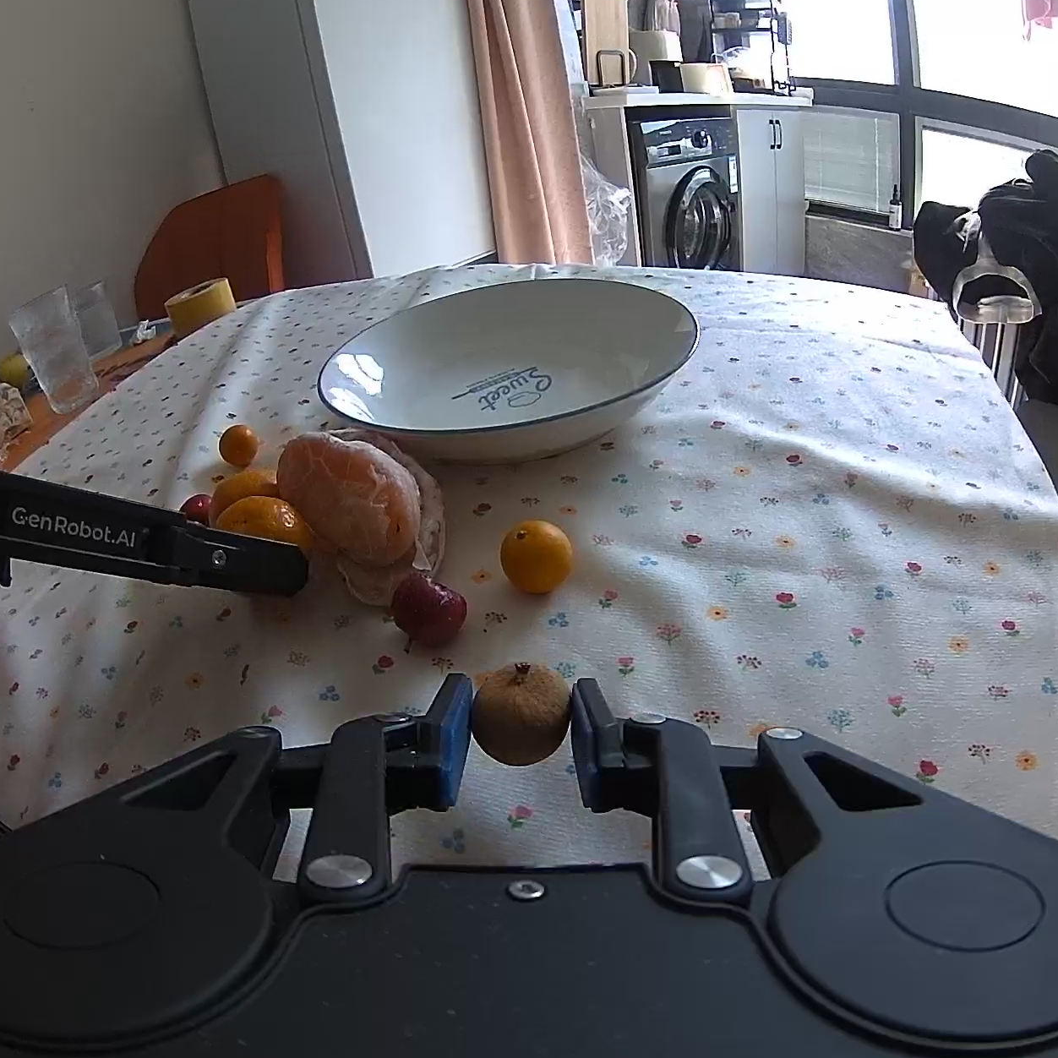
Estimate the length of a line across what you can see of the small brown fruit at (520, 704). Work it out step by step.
Actual size ≈ 2.2 cm
Edge pixels: (520, 662), (520, 766)
Size in the image = 766 − 662 = 104 px
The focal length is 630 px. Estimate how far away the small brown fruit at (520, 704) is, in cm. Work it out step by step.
Distance = focal length × actual size / size in the image = 630 × 2.2 / 104 = 13.3 cm
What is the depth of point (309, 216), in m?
1.09
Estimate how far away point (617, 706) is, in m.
0.19
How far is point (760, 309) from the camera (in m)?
0.42
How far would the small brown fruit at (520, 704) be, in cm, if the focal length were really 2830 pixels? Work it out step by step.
Distance = focal length × actual size / size in the image = 2830 × 2.2 / 104 = 59.9 cm
